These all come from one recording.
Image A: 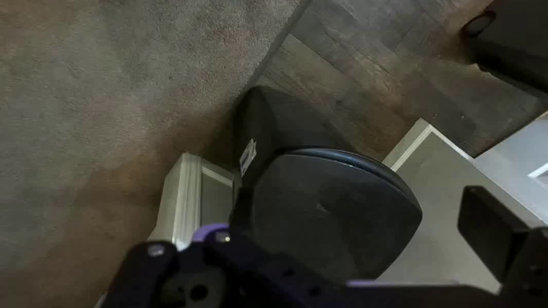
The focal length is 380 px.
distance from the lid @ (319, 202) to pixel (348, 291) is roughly 65.7 centimeters
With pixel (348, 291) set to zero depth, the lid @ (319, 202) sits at 65.0 centimeters.
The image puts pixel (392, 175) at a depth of 76.6 centimeters.
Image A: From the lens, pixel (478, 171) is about 111.6 centimeters away.
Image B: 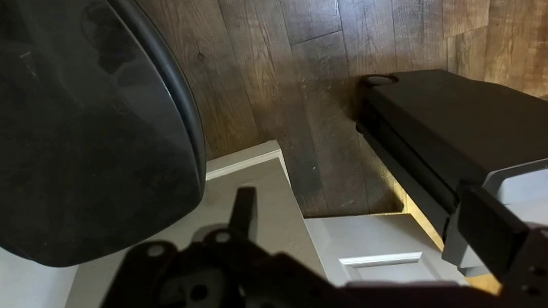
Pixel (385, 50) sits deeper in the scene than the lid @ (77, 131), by 70.1 centimeters.
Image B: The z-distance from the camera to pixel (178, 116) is 47.1 centimeters.
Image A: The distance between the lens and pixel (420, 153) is 136.4 centimeters.
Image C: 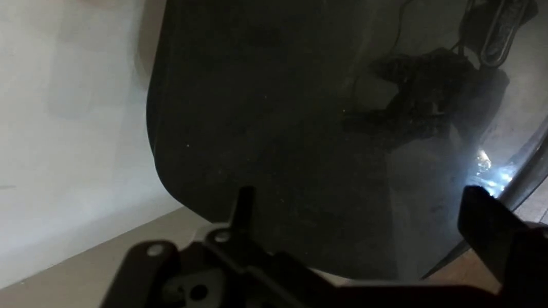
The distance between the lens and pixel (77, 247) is 56.1 centimeters.
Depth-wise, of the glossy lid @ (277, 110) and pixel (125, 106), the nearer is the glossy lid @ (277, 110).
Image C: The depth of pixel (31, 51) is 36.0 centimeters.
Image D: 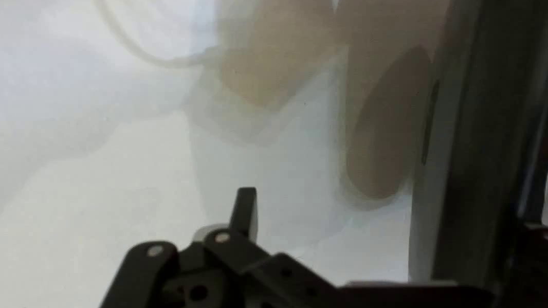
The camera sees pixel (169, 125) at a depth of 31.1 centimeters.
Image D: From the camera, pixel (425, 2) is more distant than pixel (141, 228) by 12.8 centimeters.
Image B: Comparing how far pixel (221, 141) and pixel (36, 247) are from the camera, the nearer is pixel (36, 247).
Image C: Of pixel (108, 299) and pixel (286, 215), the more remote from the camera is pixel (286, 215).
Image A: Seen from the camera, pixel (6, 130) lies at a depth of 114.0 centimeters.
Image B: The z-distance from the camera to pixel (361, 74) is 117.4 centimeters.
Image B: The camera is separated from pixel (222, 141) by 119.9 centimeters.
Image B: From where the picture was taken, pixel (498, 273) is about 12.7 centimeters away.
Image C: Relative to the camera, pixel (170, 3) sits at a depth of 31.1 centimeters.
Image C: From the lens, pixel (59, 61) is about 38.9 centimeters away.
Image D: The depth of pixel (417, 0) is 44.4 centimeters.
